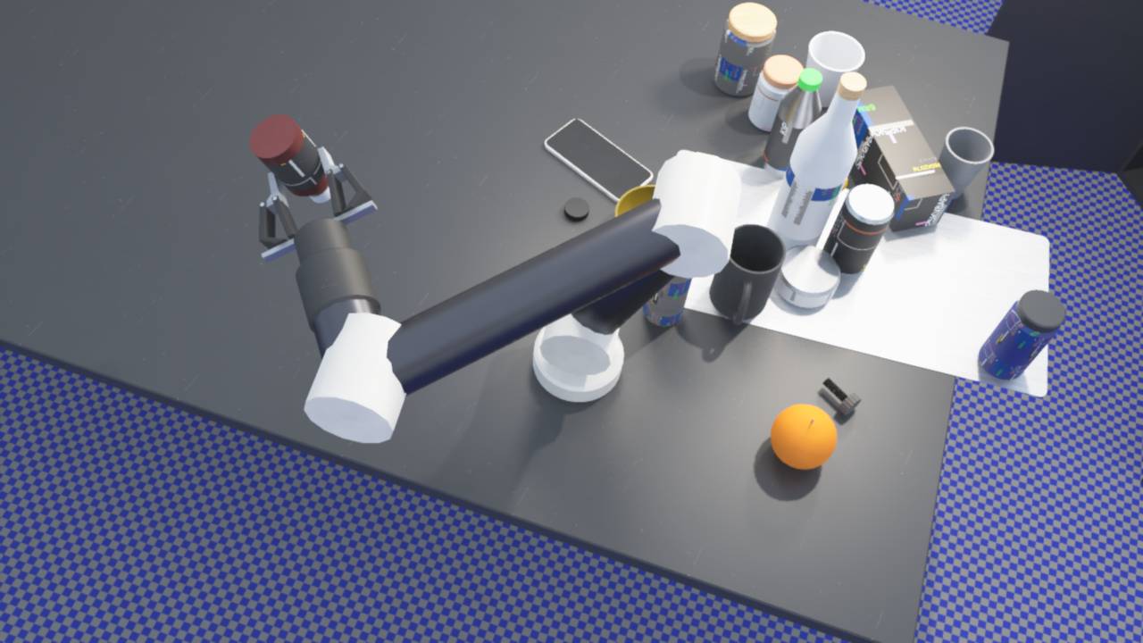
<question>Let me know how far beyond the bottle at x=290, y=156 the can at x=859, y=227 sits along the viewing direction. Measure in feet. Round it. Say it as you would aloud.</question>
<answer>One foot.</answer>
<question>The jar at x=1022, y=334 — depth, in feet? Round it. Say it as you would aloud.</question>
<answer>Four feet.</answer>
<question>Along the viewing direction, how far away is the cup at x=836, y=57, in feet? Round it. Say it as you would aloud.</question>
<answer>Five feet.</answer>
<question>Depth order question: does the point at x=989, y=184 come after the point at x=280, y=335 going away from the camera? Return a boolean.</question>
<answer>True</answer>
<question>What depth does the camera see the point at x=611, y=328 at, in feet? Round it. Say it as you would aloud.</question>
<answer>Four feet.</answer>
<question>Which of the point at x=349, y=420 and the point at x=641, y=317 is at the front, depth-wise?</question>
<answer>The point at x=349, y=420.</answer>
